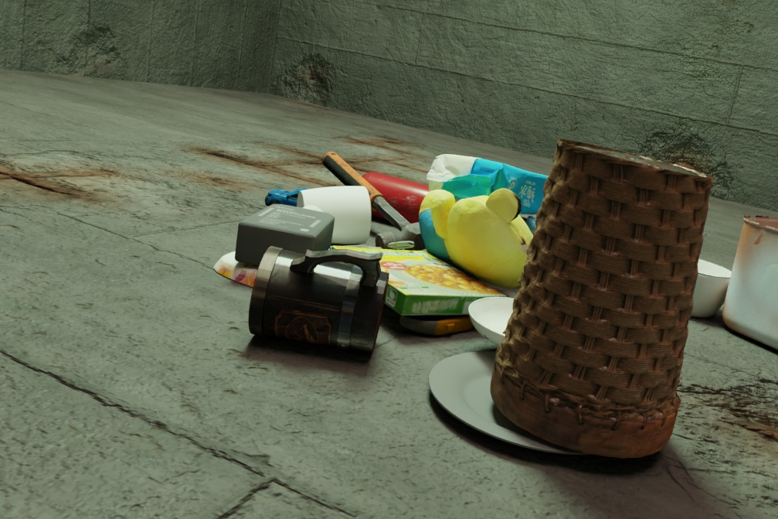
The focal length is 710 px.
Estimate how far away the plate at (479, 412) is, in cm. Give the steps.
Endpoints: (431, 369), (581, 454)
Physical span ≈ 14.5 cm
Apparent span = √((581 - 431)² + (454 - 369)²) = 172 px
Depth = focal length × physical span / apparent span = 710 × 14.5 / 172 = 59.9 cm
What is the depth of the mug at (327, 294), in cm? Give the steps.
Endpoints: (253, 285), (384, 307)
Physical span ≈ 11.7 cm
Apparent span = √((384 - 253)² + (307 - 285)²) = 133 px
Depth = focal length × physical span / apparent span = 710 × 11.7 / 133 = 62.5 cm
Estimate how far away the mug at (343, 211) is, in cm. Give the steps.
Endpoints: (297, 204), (371, 205)
Physical span ≈ 10.4 cm
Apparent span = √((371 - 297)² + (205 - 204)²) = 74 px
Depth = focal length × physical span / apparent span = 710 × 10.4 / 74 = 99.8 cm
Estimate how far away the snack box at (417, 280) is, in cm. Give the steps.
Endpoints: (333, 246), (503, 296)
Physical span ≈ 19.6 cm
Apparent span = √((503 - 333)² + (296 - 246)²) = 177 px
Depth = focal length × physical span / apparent span = 710 × 19.6 / 177 = 78.6 cm
